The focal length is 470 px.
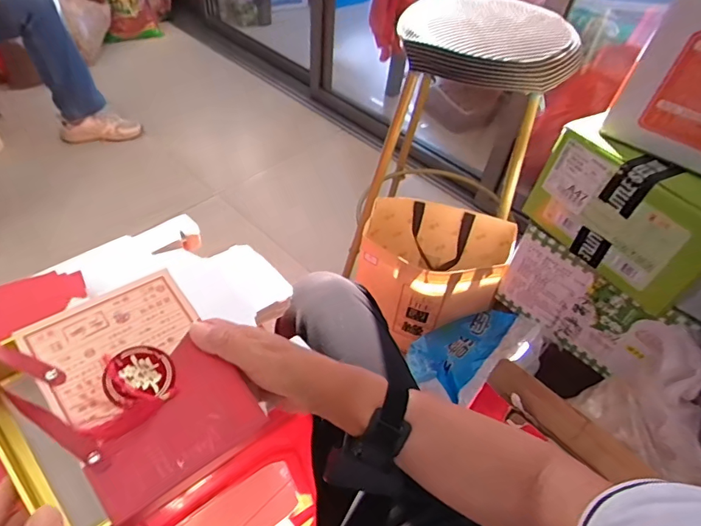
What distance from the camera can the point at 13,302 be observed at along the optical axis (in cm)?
52.1

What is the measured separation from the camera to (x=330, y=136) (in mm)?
1585

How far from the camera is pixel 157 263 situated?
2.018ft

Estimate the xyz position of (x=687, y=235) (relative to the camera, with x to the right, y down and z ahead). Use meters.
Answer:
(0.400, -0.032, 0.554)

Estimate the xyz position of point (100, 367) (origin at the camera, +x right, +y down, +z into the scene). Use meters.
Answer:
(-0.202, 0.084, 0.373)

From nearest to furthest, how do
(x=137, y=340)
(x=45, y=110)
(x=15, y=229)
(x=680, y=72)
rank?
(x=137, y=340), (x=680, y=72), (x=15, y=229), (x=45, y=110)

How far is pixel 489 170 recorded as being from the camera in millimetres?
1395

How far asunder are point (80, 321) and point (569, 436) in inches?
23.62

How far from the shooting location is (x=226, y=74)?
1.808 m

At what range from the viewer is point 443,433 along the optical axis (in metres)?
0.419

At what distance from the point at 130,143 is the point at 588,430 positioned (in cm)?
155.8

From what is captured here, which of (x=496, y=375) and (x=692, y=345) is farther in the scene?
(x=496, y=375)

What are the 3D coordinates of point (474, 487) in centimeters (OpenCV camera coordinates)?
(10.9, 19.7, 40.9)

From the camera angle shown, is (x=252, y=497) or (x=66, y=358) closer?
(x=66, y=358)

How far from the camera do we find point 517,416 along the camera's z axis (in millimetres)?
656

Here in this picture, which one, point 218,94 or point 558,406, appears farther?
point 218,94

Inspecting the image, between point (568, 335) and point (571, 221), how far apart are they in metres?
0.218

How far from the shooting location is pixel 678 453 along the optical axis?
1.953ft

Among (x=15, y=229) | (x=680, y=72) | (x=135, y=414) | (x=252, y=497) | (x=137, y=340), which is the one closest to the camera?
(x=135, y=414)

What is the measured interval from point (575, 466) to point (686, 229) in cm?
34.5

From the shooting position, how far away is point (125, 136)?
1560 mm

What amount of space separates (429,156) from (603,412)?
101.3 cm

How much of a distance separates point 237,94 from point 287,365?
1487 millimetres
